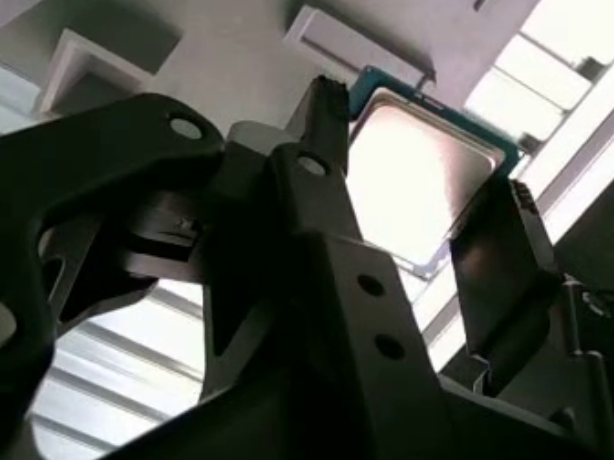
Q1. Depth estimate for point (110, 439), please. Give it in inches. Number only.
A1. 16.6

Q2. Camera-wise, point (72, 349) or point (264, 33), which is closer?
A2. point (264, 33)

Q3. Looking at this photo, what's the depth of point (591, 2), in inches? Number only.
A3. 10.5

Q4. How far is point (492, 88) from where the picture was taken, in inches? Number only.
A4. 11.4

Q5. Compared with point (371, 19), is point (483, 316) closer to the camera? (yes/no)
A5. Yes

